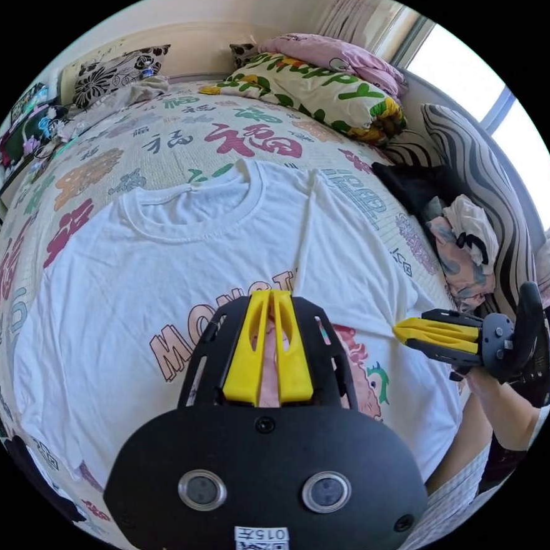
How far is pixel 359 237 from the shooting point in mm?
265

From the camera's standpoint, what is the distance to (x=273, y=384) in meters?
0.148

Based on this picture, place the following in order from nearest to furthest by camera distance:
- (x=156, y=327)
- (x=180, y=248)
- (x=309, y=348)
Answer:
(x=309, y=348) < (x=156, y=327) < (x=180, y=248)

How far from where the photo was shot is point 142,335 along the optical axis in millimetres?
136

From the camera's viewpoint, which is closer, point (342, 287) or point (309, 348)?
point (309, 348)

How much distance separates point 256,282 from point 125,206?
215 millimetres

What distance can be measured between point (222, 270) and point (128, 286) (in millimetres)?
109

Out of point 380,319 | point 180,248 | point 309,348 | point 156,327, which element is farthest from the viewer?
point 380,319

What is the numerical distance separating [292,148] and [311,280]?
1.063 feet

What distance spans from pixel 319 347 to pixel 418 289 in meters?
0.291

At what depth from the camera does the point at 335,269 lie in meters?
0.221

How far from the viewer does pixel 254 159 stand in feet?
0.927

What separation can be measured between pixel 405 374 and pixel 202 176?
1.389ft

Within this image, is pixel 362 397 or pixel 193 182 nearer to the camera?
pixel 362 397

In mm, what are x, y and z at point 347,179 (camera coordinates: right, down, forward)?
(164, -215, 345)

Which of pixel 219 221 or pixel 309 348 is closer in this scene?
pixel 309 348

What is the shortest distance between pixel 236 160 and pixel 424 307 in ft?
1.413

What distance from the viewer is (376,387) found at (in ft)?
0.551

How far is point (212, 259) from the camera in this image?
18.4 centimetres

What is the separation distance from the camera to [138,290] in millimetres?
152

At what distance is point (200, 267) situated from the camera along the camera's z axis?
0.583ft

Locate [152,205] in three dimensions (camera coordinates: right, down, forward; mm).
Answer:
(-167, -99, 197)

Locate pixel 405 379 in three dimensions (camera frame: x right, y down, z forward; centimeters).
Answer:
(19.0, 14.6, 18.2)
